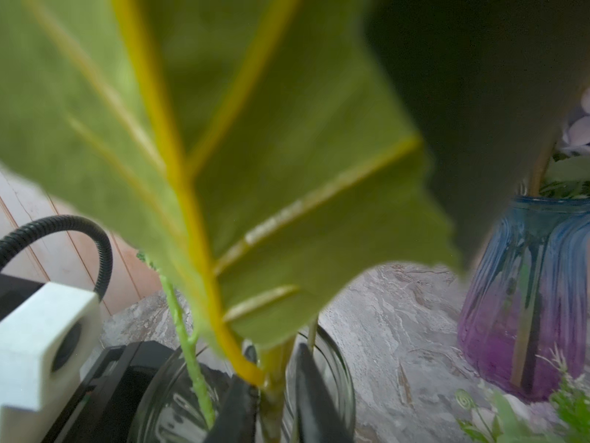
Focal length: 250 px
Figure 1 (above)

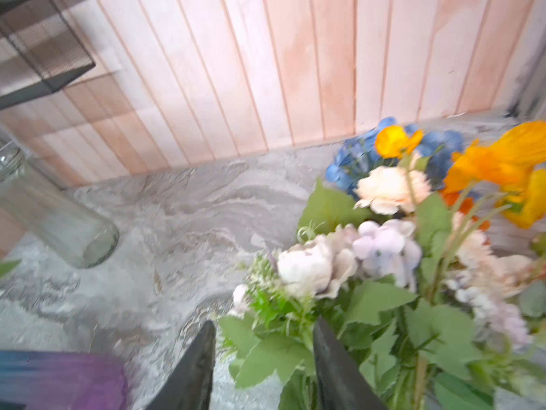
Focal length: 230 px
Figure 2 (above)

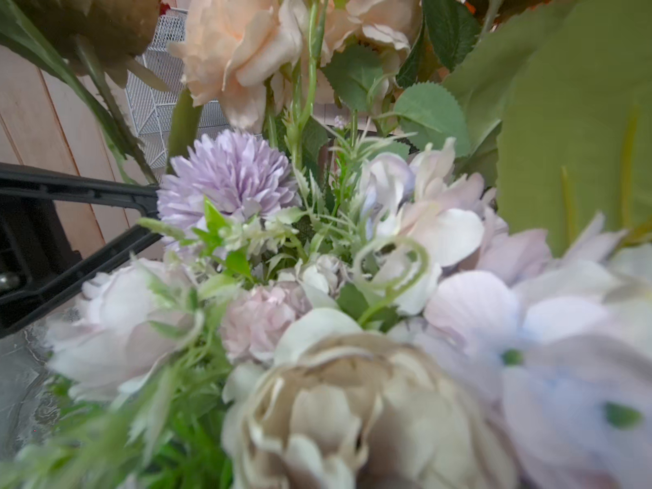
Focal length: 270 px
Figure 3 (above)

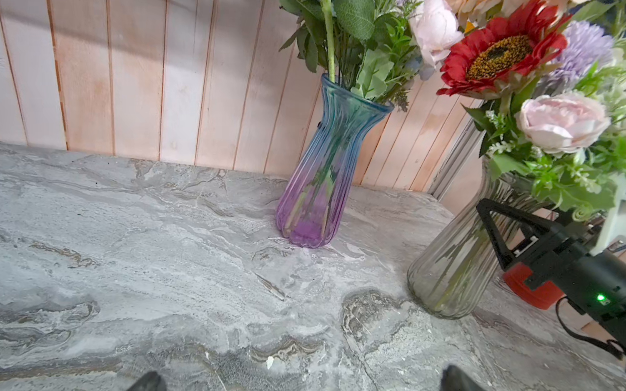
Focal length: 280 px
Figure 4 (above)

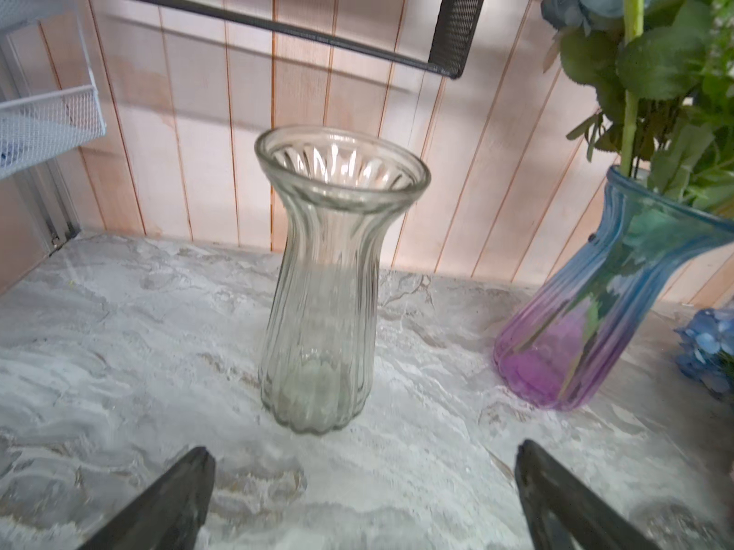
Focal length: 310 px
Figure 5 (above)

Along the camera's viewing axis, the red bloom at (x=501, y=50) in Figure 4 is 0.253 m out.
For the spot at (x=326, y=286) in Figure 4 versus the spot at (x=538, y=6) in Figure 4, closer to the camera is the spot at (x=538, y=6) in Figure 4.
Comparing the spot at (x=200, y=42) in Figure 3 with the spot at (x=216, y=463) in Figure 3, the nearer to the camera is the spot at (x=216, y=463) in Figure 3.
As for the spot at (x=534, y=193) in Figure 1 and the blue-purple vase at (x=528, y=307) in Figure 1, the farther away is the blue-purple vase at (x=528, y=307) in Figure 1.
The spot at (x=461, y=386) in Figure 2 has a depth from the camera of 0.187 m.
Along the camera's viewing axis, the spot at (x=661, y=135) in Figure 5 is 0.221 m out.
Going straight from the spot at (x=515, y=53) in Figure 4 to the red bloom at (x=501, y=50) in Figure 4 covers 0.013 m.
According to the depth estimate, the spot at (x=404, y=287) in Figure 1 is 0.475 m from the camera.
